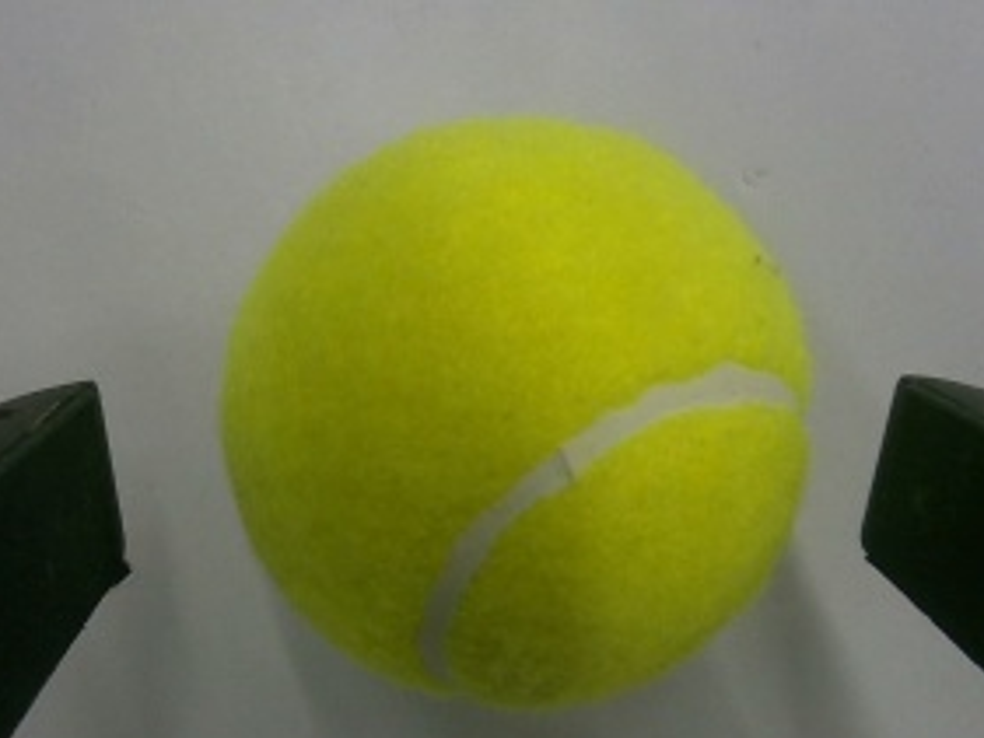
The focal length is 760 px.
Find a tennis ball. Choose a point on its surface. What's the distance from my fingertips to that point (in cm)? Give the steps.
Where the fingertips would meet: at (496, 463), depth: about 11.2 cm
Tennis ball: at (513, 407), depth: about 6.1 cm
Forward = object depth - fingertip depth = 6.1 - 11.2 = -5.1 cm
Right of the fingertips: about -0.3 cm
Down from the fingertips: about -0.7 cm
Distance = sqrt(forward^2 + right^2 + down^2) = sqrt((-5.1)^2 + (-0.3)^2 + (-0.7)^2) = 5.2 cm
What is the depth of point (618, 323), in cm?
6.3
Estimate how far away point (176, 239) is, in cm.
13.5
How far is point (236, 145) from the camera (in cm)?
13.7
